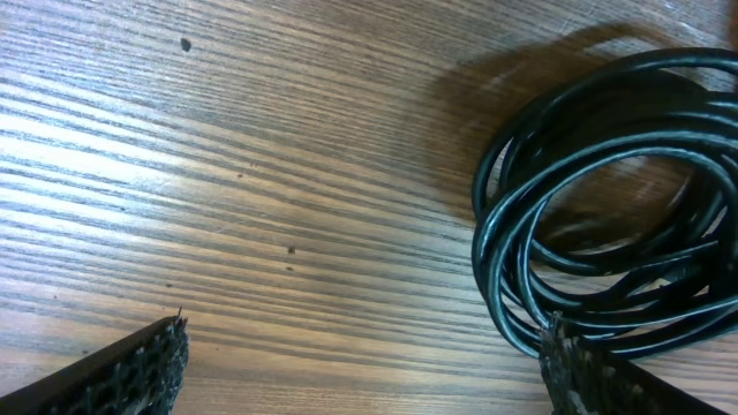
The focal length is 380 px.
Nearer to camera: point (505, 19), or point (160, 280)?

Point (505, 19)

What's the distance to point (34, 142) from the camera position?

0.123 meters

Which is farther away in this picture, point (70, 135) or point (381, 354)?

Point (381, 354)

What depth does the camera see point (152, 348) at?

0.080 meters

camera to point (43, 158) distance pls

0.127 meters

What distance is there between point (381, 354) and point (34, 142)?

0.178 meters

